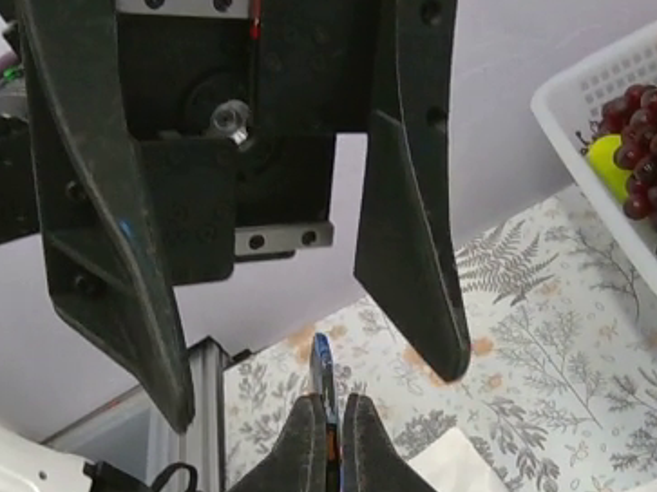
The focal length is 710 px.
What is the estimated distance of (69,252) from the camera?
202 mm

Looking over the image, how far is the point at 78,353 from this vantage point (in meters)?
0.825

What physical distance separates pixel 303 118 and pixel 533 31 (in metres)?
0.538

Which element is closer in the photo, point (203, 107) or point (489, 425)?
point (203, 107)

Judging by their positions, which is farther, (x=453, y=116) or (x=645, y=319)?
(x=453, y=116)

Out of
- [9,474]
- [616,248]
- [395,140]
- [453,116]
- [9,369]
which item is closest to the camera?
[395,140]

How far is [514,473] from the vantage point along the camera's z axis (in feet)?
1.668

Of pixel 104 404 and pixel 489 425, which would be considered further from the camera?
pixel 104 404

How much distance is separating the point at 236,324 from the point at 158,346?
0.677m

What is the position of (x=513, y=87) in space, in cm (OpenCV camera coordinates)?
(18.6, -15.7, 72.9)

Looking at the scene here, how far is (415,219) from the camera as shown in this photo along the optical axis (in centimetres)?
21.2

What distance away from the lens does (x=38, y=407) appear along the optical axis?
857 mm

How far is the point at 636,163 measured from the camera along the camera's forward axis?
550 millimetres

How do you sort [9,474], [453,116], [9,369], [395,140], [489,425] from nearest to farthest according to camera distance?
1. [395,140]
2. [9,474]
3. [489,425]
4. [453,116]
5. [9,369]

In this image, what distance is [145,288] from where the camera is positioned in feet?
0.573

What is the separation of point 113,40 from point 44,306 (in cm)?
66.7

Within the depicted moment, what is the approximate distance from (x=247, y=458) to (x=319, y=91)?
1.664ft

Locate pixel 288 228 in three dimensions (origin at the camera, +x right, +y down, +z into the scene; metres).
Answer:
(-0.014, -0.006, 0.256)

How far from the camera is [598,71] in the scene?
675mm

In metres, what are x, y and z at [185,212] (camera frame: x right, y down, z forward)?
(-0.044, -0.010, 0.224)

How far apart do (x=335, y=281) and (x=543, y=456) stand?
372mm

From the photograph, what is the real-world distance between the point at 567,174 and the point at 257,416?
423 mm

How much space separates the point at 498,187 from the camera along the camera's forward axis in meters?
0.785
